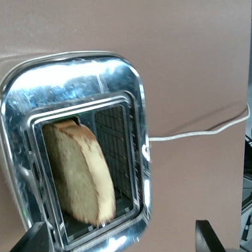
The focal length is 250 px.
how much further back is point (x=238, y=68) compared to point (x=69, y=230)
Give it in inches. No need to be exact. Leave out the unit.
15
quick q: point (x=233, y=41) under 12 inches from the cam? Answer yes or no.
No
Let me know the depth of the bread located at (x=80, y=172). Give it in inches. No need to be exact. Leave out the unit.
9
How much distance separates the camera from point (x=151, y=157)? Give it in inches. No need to be exact. Leave out the unit.
22
If you measured from the camera, how much farther would point (x=111, y=148) be than point (x=23, y=108)? Give it in inches. No need to be exact. Leave out the unit.
4
What is the distance between the camera and point (x=216, y=70)? Give it in inches. No need to be exact. Leave out the unit.
24
